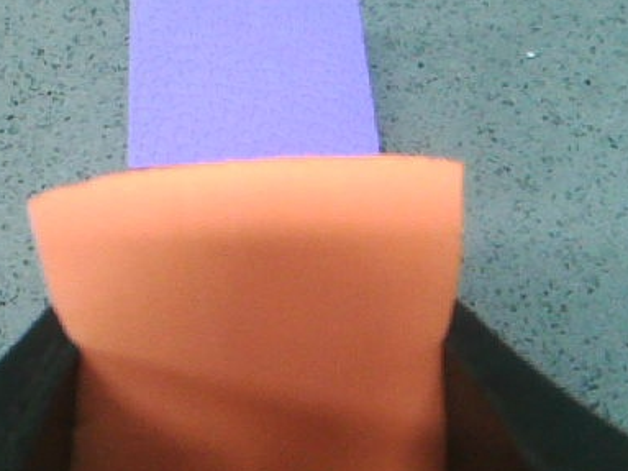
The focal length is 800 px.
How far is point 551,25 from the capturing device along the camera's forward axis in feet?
0.937

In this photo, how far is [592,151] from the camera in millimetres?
266

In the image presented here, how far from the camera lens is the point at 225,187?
0.336ft

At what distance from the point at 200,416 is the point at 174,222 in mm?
24

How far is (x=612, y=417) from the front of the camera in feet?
0.758

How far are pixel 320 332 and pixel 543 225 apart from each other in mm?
165

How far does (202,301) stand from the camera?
10.2cm

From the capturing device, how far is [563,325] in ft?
0.790

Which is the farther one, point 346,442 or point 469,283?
point 469,283

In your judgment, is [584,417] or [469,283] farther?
[469,283]

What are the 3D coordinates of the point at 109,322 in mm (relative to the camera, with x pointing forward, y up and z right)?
(102, -11, -26)

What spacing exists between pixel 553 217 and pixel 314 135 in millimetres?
98

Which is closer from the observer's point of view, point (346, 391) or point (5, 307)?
point (346, 391)

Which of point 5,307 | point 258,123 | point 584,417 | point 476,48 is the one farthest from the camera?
point 476,48

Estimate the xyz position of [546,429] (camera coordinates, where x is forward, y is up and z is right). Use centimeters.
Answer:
(8.6, -1.9, 2.3)

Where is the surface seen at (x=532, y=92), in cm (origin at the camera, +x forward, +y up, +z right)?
(27.3, 4.8, 7.3)

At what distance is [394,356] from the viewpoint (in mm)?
105

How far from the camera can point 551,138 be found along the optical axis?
26.6 cm

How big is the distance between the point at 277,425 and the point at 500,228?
0.163 metres

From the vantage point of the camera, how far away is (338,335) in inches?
4.11

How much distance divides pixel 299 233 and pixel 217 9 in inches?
4.73

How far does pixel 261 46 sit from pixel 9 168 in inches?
3.91

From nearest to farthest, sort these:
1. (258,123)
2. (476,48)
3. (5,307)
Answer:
(258,123) → (5,307) → (476,48)
